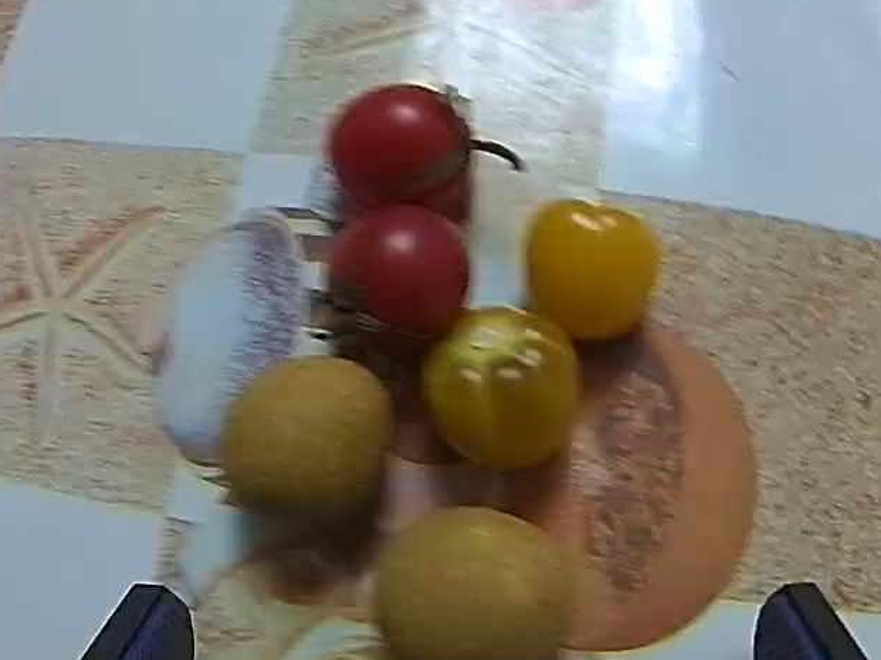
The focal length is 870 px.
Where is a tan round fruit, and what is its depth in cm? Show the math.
Location: (473, 589)
Edge pixels: (375, 598), (573, 598)
Size in the image = 573 - 375 = 198 px
Physical size ≈ 2.8 cm
Depth = focal length * physical size / size in the image = 870 * 2.8 / 198 = 12.3 cm
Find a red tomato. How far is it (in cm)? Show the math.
Location: (393, 263)
Edge pixels: (337, 236), (466, 295)
Size in the image = sqrt((466 - 337)^2 + (295 - 236)^2) = 142 px
Physical size ≈ 2.2 cm
Depth = focal length * physical size / size in the image = 870 * 2.2 / 142 = 13.5 cm
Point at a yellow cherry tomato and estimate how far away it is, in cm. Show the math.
Location: (504, 378)
Edge pixels: (477, 463), (522, 311)
Size in the image = sqrt((522 - 477)^2 + (463 - 311)^2) = 159 px
Physical size ≈ 2.3 cm
Depth = focal length * physical size / size in the image = 870 * 2.3 / 159 = 12.6 cm
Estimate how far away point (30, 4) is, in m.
0.16
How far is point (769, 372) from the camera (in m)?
0.14
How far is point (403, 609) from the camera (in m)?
0.12
